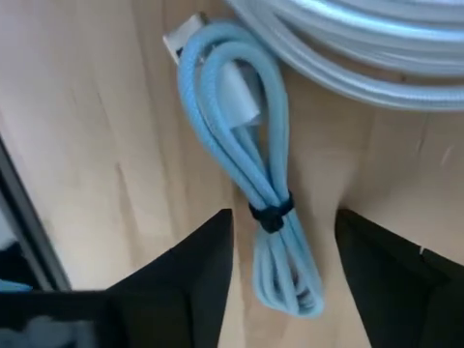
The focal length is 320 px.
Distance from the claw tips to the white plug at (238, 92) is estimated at 5.0cm.
